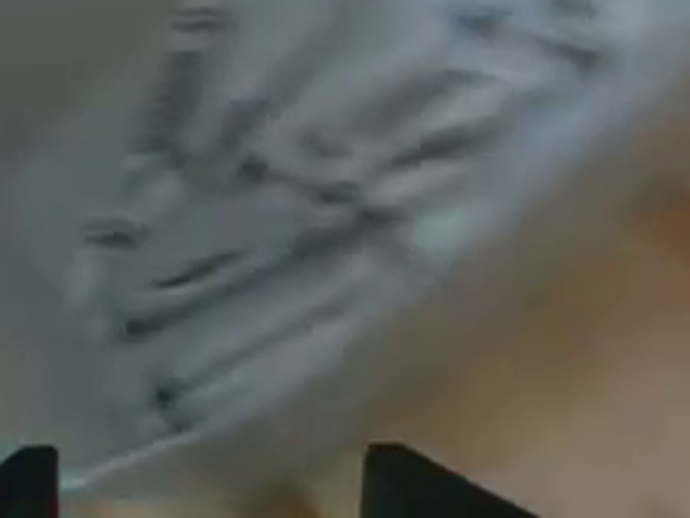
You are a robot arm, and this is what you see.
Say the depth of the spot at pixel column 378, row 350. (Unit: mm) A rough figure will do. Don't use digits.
Two hundred twenty-four millimetres.
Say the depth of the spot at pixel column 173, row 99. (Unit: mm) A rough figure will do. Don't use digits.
Two hundred sixty-one millimetres.
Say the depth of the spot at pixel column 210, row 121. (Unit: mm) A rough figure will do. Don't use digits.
Two hundred fifty-five millimetres.
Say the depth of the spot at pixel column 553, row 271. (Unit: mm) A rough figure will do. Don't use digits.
Two hundred nineteen millimetres.
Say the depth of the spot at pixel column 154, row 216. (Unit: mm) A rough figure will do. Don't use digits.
Two hundred fifty-one millimetres.
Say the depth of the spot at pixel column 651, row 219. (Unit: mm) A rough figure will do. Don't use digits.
Two hundred eighteen millimetres.
